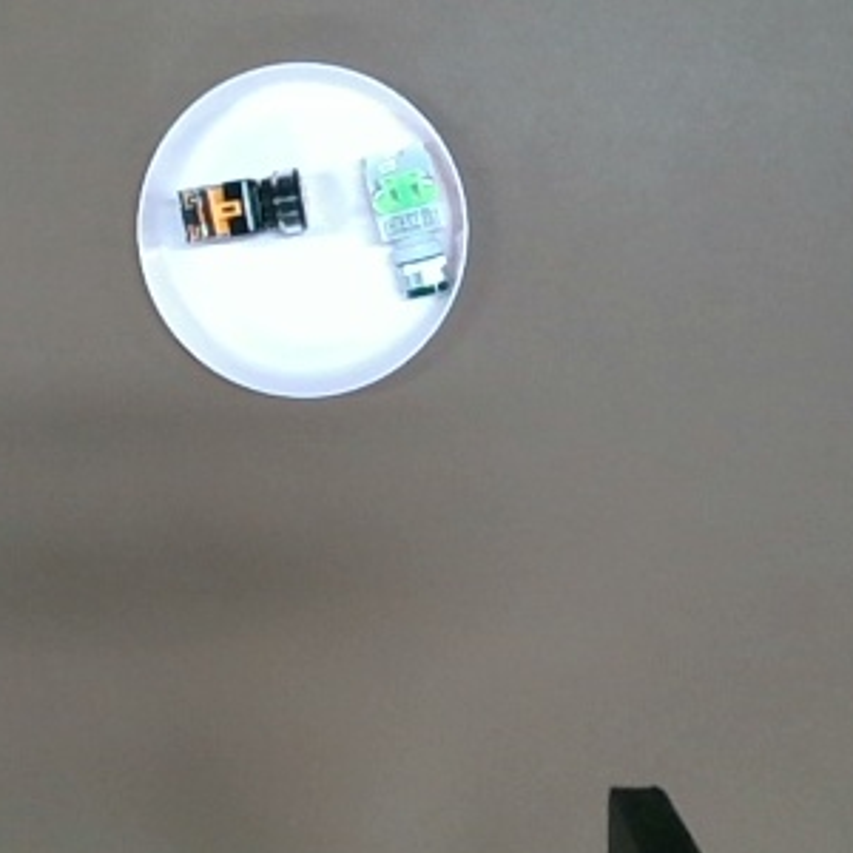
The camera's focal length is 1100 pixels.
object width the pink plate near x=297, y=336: 18 centimetres.
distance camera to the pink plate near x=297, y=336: 63 centimetres.
